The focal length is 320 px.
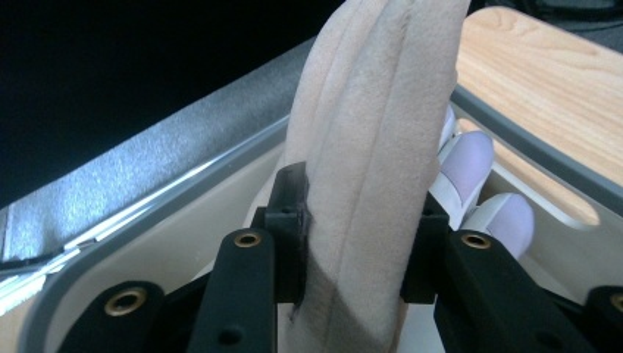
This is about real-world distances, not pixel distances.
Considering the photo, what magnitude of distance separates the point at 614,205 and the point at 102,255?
9.96 inches

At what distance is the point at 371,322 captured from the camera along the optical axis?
74 mm

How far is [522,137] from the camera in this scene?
0.15 m

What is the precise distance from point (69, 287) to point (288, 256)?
170 millimetres

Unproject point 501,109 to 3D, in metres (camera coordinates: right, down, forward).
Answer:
(0.159, -0.056, 0.265)

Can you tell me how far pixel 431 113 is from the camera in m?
0.07

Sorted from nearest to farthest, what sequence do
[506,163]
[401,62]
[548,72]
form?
[401,62]
[506,163]
[548,72]

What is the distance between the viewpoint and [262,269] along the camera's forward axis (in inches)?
2.44

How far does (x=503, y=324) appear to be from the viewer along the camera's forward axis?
0.05m

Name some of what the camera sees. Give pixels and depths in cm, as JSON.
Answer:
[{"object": "bin", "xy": [529, 155], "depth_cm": 15.4}]

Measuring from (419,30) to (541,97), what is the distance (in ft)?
0.85

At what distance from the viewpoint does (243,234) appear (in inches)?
2.91

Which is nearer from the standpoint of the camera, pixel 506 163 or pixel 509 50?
pixel 506 163

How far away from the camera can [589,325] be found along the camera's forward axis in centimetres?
5.8

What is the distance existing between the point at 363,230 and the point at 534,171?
129 millimetres

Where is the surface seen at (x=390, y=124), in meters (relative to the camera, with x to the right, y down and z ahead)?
(0.018, -0.011, 0.071)

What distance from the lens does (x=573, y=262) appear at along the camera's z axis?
16.7 centimetres

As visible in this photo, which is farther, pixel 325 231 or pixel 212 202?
pixel 212 202
